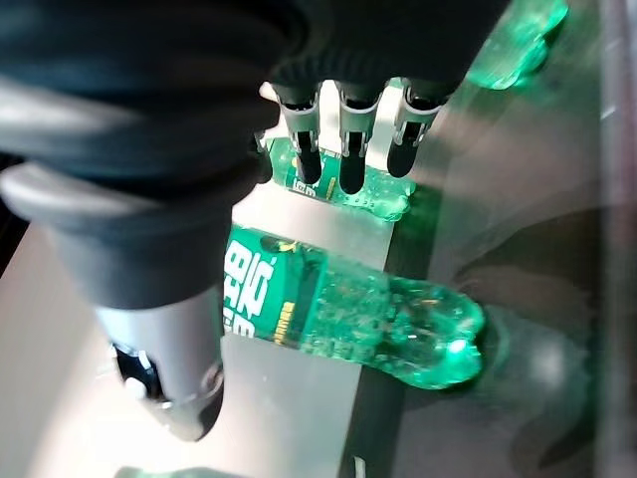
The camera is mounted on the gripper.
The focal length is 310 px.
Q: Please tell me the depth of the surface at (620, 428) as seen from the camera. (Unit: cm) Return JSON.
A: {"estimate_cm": 9.8}
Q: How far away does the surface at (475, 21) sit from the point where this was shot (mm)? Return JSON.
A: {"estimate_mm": 67}
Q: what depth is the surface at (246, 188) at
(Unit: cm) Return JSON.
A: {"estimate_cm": 6.6}
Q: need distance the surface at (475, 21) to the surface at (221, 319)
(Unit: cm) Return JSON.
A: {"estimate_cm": 9.3}
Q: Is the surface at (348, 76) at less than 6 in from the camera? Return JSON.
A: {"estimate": true}
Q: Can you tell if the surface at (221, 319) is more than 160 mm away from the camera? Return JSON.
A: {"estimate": false}
